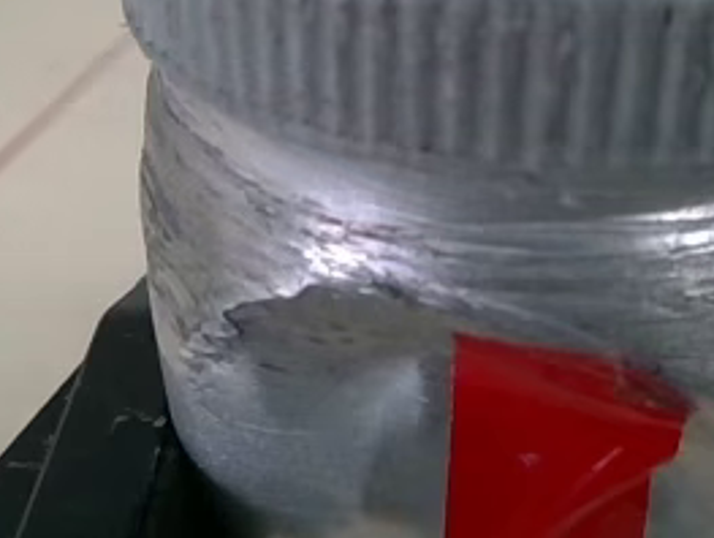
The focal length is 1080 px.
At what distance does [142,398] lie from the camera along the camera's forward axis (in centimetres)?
7.0

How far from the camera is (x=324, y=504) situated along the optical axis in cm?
6.2

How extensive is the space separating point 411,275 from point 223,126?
13 millimetres

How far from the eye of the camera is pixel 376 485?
60 mm

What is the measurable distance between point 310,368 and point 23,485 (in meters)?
0.020

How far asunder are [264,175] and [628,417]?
0.074 feet

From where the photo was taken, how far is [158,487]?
0.212ft

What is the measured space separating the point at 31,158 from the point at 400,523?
0.331m

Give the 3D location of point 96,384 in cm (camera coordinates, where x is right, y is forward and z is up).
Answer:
(-1.7, 7.2, -0.8)

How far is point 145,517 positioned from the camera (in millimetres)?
63

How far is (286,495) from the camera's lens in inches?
2.47

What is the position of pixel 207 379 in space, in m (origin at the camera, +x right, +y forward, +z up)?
(-0.009, 0.063, -0.006)

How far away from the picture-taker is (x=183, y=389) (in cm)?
6.6

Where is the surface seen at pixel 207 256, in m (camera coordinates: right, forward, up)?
(-0.008, 0.060, 0.001)

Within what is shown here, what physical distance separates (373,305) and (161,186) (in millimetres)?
15

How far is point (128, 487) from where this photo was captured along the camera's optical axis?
0.211 feet

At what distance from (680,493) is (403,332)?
0.017m

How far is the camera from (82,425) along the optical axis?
0.069 meters
